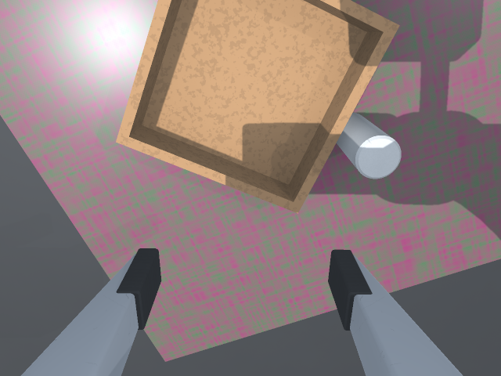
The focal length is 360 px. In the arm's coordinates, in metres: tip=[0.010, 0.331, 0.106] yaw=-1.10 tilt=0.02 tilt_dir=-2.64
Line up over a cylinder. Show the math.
Cylinder: pixel (369, 148)
Going straight down, the gripper lands at: (245, 157)
Offset right in the picture ≈ 0.060 m
Offset up in the picture ≈ 0.023 m
Picture right, in the arm's axes = (cos(yaw), sin(yaw)) = (cos(-1.10), sin(-1.10)) = (0.454, -0.891)
Picture up, in the arm's axes = (-sin(yaw), cos(yaw)) = (0.891, 0.454)
Move = offset right * picture right + offset up * picture up = 0.060 * (0.454, -0.891) + 0.023 * (0.891, 0.454) = (0.048, -0.043) m
New position = tip + move = (0.010, 0.331) + (0.048, -0.043) = (0.058, 0.288) m
Length of the move = sqrt(0.048^2 + (-0.043)^2) = 0.064 m
Lined up before the move (within 0.02 m)? 0.064 >= 0.02, so no
